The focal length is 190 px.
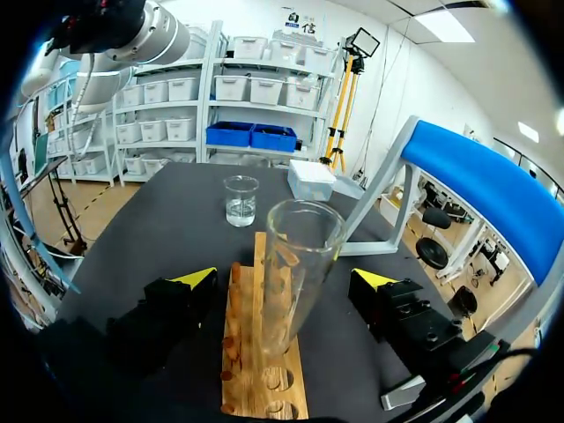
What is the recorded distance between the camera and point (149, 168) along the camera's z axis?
1618 millimetres

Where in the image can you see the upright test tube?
(299, 256)

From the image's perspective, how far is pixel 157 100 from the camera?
1.304 meters

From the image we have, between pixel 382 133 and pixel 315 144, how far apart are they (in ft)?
3.630

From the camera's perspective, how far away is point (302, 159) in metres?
2.241

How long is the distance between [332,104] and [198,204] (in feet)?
5.186

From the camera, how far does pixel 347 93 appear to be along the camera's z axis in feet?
6.121

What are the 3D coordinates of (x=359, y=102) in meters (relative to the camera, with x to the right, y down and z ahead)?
(0.952, -1.330, 1.986)

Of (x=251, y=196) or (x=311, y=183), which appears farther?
(x=311, y=183)

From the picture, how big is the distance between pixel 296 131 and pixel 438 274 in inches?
88.35

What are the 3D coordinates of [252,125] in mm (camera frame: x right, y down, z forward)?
(-386, -933, 1988)

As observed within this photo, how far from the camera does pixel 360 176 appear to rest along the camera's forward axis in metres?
2.529

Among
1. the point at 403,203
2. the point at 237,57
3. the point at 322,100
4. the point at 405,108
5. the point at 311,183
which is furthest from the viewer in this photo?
the point at 405,108

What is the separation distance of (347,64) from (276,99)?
72.4 centimetres

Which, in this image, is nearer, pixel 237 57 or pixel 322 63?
pixel 237 57

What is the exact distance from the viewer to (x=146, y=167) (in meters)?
1.613

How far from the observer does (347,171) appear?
8.213 ft

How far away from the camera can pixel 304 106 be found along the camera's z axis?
58.66 inches
